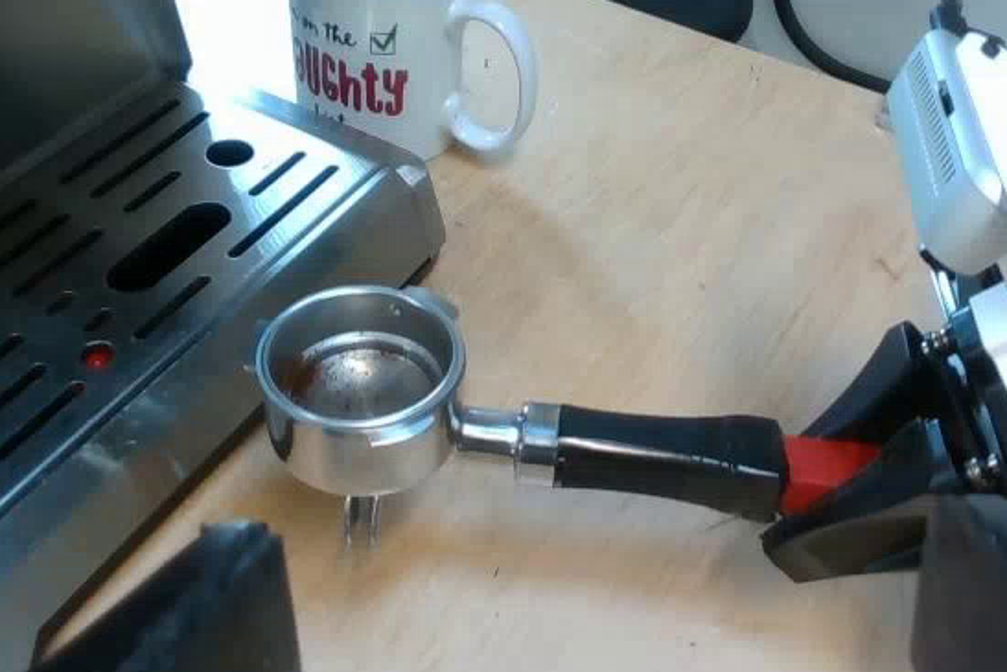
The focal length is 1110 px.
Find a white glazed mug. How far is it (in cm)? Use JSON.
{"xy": [378, 32], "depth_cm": 49.0}
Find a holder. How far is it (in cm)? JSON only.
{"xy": [361, 409], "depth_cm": 34.7}
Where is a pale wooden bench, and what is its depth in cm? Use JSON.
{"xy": [706, 207], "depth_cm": 55.6}
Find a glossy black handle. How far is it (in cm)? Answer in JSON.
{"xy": [661, 451], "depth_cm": 33.3}
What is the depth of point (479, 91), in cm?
60.5
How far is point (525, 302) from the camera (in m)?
0.492
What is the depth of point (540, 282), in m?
0.503
